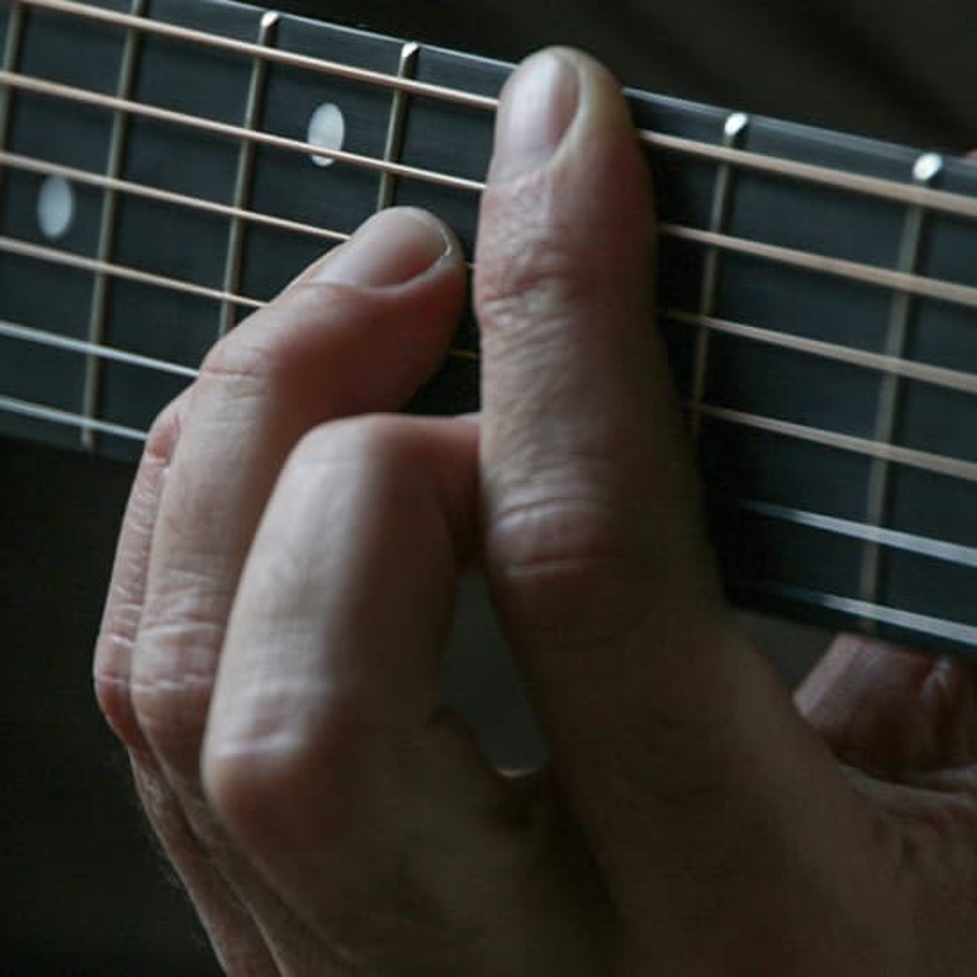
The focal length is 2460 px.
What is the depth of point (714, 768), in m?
0.243
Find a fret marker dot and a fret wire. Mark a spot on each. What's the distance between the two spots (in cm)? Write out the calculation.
Fret marker dot: at (327, 130), depth ≈ 27.2 cm
Fret wire: at (892, 381), depth ≈ 24.8 cm
Gap across the image ≈ 6.5 cm
Depth gap = 27.2 - 24.8 = 2.4 cm
Distance = √(gap across the image² + depth gap²) = √(6.5² + 2.4²) = 6.9 cm
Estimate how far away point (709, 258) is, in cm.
25.0
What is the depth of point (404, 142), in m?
0.267
